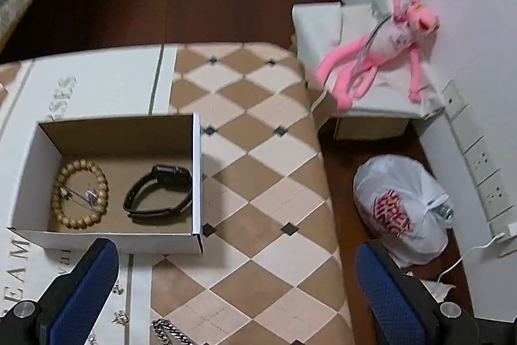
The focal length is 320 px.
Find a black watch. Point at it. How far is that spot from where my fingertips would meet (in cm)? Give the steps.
Where the fingertips would meet: pixel (238, 242), depth ~ 12.9 cm
Black watch: pixel (176, 177), depth ~ 31.7 cm
Ahead = object depth - fingertip depth = 31.7 - 12.9 = 18.8 cm
Right of the fingertips ~ -6.1 cm
Down from the fingertips ~ -1.3 cm
Total distance = sqrt(ahead**2 + right**2 + down**2) = sqrt(18.8**2 + (-6.1)**2 + (-1.3)**2) = 19.8 cm
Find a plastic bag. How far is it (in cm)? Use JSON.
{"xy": [403, 205], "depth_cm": 61.0}
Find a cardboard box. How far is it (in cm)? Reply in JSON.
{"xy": [125, 145], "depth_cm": 33.7}
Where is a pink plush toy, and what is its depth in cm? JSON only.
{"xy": [414, 21], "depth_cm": 64.8}
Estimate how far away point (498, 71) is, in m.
0.495
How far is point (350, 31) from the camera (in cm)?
88.0
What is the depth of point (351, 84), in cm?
77.0
